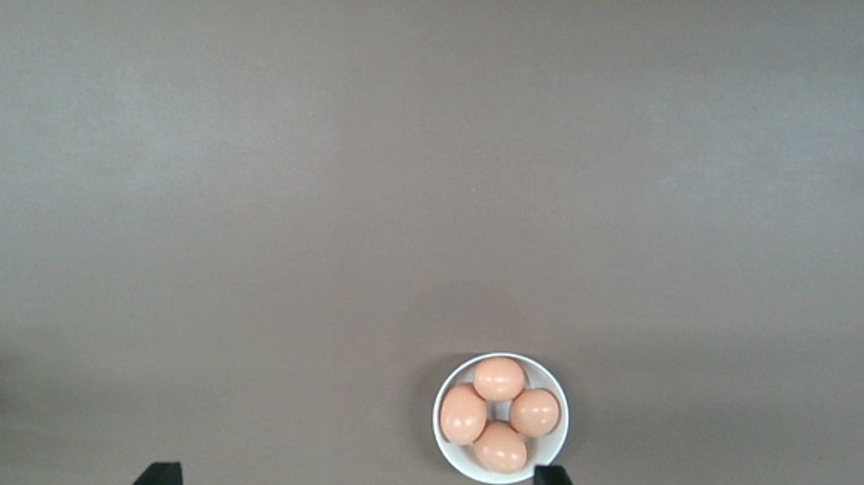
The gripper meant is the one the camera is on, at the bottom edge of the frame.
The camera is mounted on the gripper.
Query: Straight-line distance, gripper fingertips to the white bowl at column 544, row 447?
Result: 40.6 centimeters
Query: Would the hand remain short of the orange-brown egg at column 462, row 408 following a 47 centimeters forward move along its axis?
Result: No
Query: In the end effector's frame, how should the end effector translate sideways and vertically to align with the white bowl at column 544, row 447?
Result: Right 14.1 centimeters, then down 14.8 centimeters
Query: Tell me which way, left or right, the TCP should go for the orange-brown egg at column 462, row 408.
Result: Right
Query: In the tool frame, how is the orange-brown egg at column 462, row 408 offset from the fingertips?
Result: Right 6.7 centimeters, then down 11.1 centimeters, then forward 34.7 centimeters
